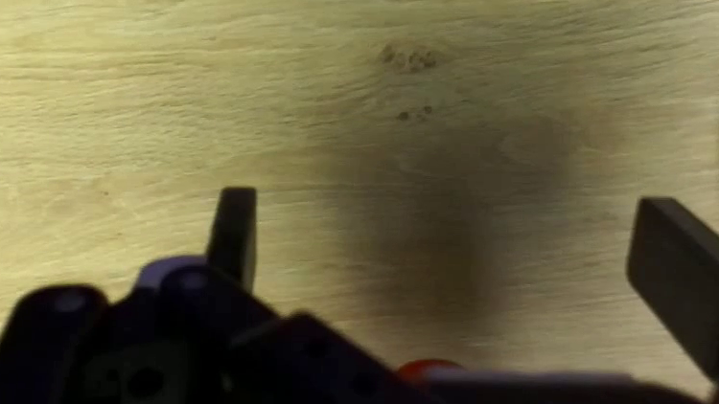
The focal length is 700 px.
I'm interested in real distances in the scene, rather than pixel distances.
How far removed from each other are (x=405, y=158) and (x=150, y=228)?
148 millimetres

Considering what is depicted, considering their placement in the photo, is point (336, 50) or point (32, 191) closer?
point (336, 50)

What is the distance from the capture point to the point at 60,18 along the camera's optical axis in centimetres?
33.5

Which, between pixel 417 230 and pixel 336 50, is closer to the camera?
pixel 336 50

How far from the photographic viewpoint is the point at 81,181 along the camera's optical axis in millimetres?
376

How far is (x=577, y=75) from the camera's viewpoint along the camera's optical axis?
0.319 m

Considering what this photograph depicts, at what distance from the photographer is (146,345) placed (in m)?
0.111

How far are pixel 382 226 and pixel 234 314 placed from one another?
10.24 inches

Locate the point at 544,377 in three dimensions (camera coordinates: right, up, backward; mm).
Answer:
(26, -24, -103)

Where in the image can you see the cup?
(427,368)

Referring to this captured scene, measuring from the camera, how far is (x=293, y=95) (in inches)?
13.32

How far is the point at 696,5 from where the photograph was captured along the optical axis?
300mm

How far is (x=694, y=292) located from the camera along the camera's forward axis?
14.1 centimetres

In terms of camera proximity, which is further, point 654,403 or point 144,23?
point 144,23

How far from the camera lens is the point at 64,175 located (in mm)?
375

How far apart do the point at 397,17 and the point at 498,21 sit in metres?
0.045

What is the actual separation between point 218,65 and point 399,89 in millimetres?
89

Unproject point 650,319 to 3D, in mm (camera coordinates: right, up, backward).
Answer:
(144, -58, -370)
